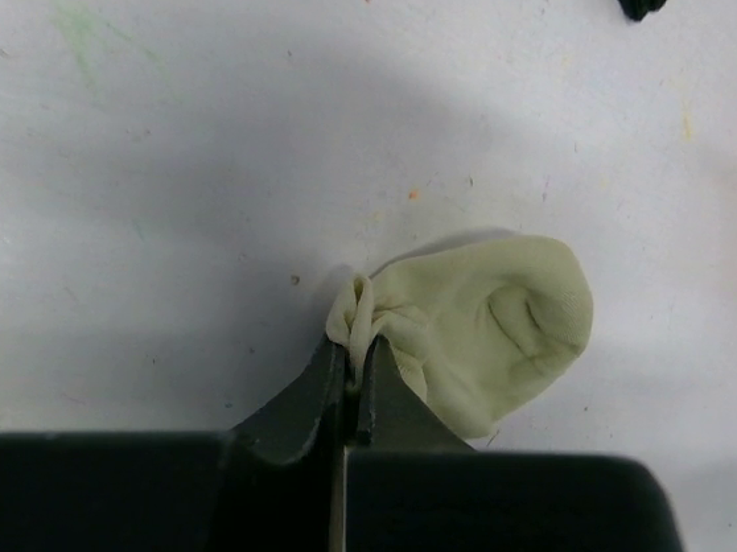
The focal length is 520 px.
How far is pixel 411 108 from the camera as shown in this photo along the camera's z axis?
0.145 m

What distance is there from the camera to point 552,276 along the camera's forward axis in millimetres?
158

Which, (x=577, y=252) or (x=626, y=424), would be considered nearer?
(x=577, y=252)

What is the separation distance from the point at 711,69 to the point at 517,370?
0.502 ft

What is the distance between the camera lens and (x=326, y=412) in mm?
88

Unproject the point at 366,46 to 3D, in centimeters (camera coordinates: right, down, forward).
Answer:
(0.0, -5.8, 13.3)

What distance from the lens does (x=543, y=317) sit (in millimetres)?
167

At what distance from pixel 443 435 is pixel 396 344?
0.076 meters

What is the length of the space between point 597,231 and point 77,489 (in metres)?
0.210

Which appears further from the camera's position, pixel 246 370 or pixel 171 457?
pixel 246 370

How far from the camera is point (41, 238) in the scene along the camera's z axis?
0.361ft

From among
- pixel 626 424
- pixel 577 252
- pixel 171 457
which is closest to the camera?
pixel 171 457

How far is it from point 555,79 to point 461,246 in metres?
0.066

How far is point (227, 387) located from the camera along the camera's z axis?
0.472 feet

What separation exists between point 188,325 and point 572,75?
0.145 m

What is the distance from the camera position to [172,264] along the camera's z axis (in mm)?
126

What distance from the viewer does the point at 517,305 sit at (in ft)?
0.554

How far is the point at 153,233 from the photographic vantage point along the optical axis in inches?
4.77

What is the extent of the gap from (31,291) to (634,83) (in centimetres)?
20.3

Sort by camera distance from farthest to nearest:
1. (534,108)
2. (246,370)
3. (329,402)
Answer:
(534,108), (246,370), (329,402)

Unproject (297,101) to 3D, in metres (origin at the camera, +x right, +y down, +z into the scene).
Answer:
(-0.017, -0.043, 0.128)

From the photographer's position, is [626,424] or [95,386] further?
[626,424]

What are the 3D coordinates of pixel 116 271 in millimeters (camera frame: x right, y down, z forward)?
(-58, -1, 120)
